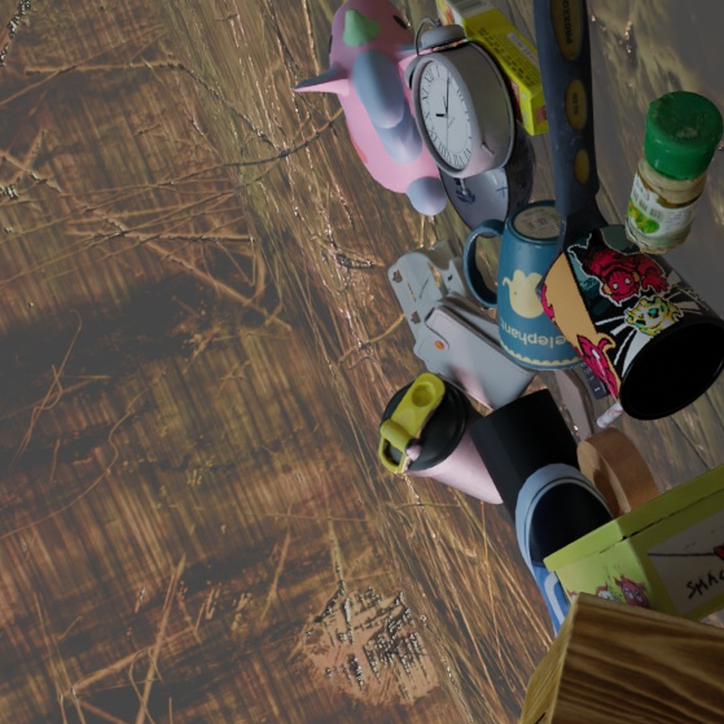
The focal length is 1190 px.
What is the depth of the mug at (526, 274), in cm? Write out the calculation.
Edges: (530, 202), (552, 371)
True span across the view ≈ 12.5 cm
Apparent span = sqrt((552 - 530)^2 + (371 - 202)^2) = 170 px
Distance from the camera = focal length * true span / apparent span = 1190 * 12.5 / 170 = 87.5 cm
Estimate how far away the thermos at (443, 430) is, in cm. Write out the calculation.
Edges: (400, 389), (500, 504)
True span across the view ≈ 15.5 cm
Apparent span = sqrt((500 - 400)^2 + (504 - 389)^2) = 152 px
Distance from the camera = focal length * true span / apparent span = 1190 * 15.5 / 152 = 121.3 cm
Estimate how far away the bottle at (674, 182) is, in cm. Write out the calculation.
Edges: (690, 91), (658, 254)
True span across the view ≈ 9.5 cm
Apparent span = sqrt((690 - 658)^2 + (254 - 91)^2) = 166 px
Distance from the camera = focal length * true span / apparent span = 1190 * 9.5 / 166 = 68.1 cm
